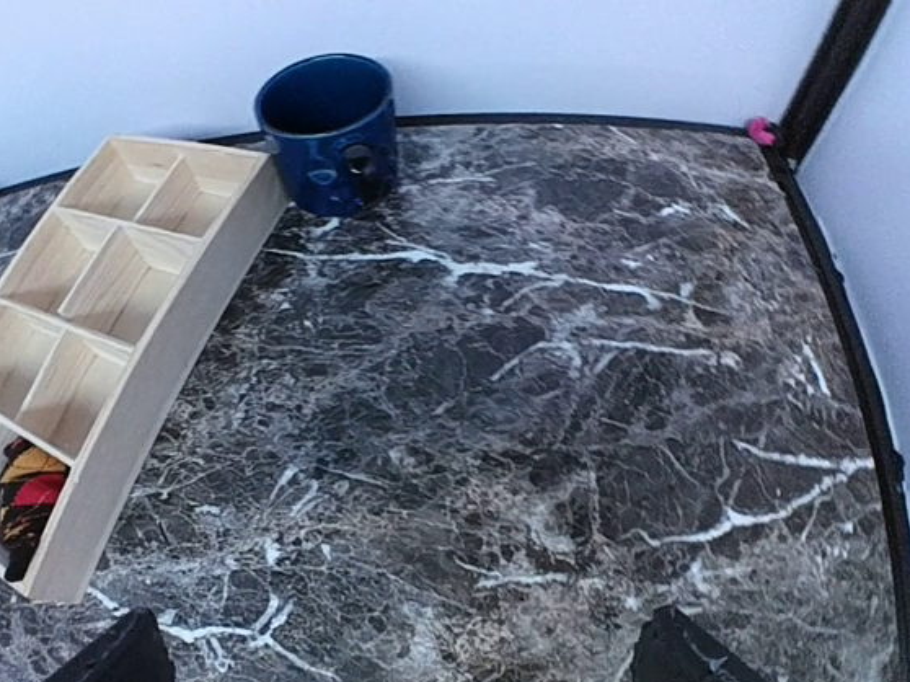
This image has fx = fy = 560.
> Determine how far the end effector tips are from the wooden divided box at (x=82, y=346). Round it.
13 inches
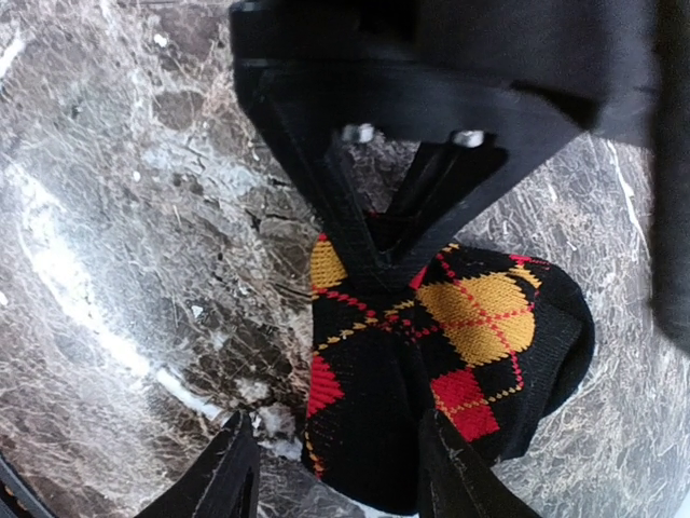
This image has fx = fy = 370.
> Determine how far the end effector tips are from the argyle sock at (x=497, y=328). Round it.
3 inches
